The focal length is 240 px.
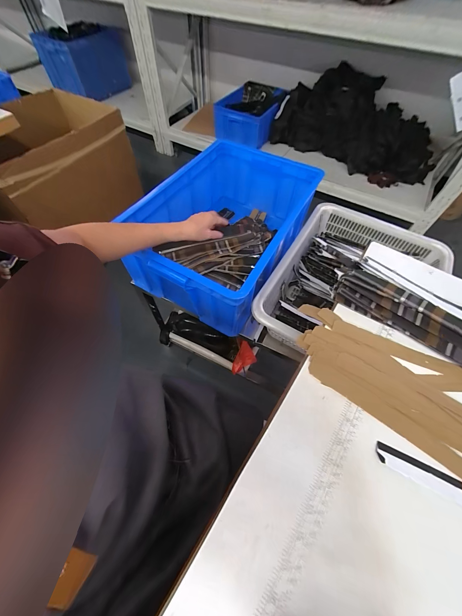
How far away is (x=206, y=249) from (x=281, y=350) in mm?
318

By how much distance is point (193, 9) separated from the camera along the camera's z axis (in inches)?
45.05

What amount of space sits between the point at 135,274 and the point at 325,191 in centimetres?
141.0

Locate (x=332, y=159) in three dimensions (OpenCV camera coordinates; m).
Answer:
(0.680, -1.005, 1.592)

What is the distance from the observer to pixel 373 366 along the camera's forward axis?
33.3cm

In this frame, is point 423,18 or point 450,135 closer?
point 423,18

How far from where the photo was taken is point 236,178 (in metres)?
0.81

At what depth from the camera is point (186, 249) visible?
0.58 meters

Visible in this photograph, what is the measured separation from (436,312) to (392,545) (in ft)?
0.96

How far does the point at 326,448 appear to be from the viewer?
289mm

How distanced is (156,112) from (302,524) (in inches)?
90.38

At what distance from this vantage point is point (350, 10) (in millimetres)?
978

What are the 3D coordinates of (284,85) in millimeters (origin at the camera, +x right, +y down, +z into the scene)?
(419, -1753, 1827)

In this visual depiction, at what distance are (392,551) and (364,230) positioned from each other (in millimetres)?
687

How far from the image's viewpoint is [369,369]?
33.0 centimetres

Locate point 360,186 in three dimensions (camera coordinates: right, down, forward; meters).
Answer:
(0.810, -0.766, 1.487)

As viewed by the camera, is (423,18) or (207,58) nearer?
(423,18)

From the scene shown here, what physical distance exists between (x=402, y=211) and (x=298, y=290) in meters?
1.18

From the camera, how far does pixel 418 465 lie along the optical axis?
0.929 feet

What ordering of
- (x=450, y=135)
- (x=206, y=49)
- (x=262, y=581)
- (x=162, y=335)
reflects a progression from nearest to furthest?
(x=262, y=581) < (x=162, y=335) < (x=450, y=135) < (x=206, y=49)

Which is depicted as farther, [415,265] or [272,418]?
[415,265]

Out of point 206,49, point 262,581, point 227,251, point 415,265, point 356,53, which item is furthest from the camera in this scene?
point 206,49

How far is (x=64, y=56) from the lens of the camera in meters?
1.75
